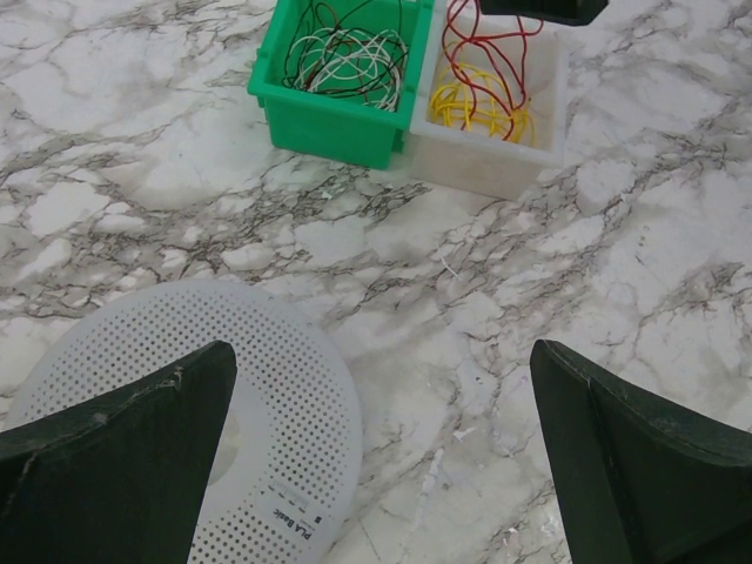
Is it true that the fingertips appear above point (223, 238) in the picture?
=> No.
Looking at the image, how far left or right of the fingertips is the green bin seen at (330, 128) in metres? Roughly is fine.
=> Left: 0.05 m.
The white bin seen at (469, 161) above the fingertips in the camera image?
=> Yes.
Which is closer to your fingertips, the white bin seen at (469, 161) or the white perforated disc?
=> The white perforated disc.
